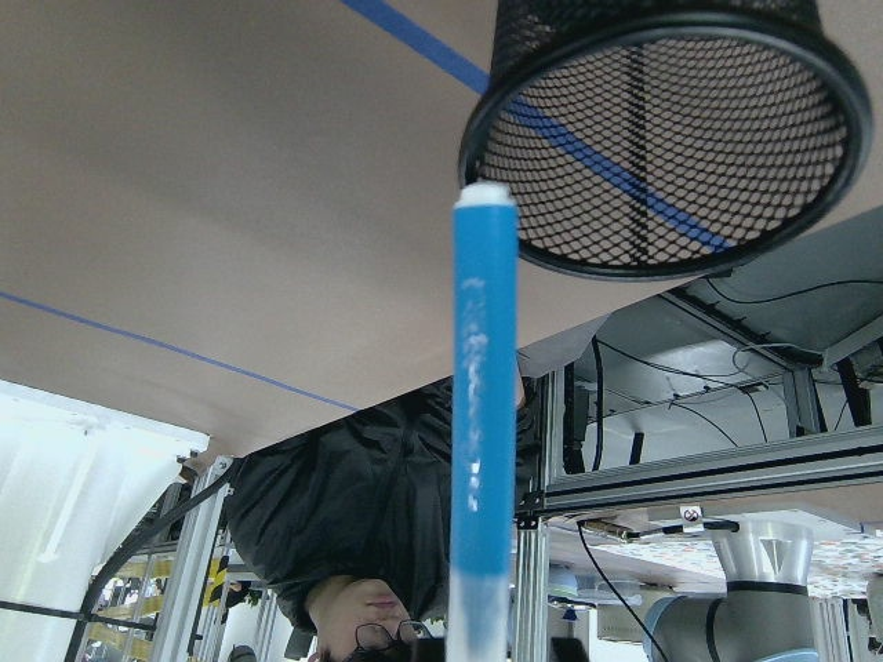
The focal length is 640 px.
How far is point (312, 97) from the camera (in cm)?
27.1
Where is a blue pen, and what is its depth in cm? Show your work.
Location: (482, 414)
Edges: (452, 421), (514, 422)
Size in the image = √((514 - 452)² + (422 - 421)²) = 62 px
Physical size ≈ 1.3 cm
Distance from the camera = focal length · physical size / size in the image = 640 · 1.3 / 62 = 13.4 cm
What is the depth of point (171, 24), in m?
0.24
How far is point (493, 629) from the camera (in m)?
0.13
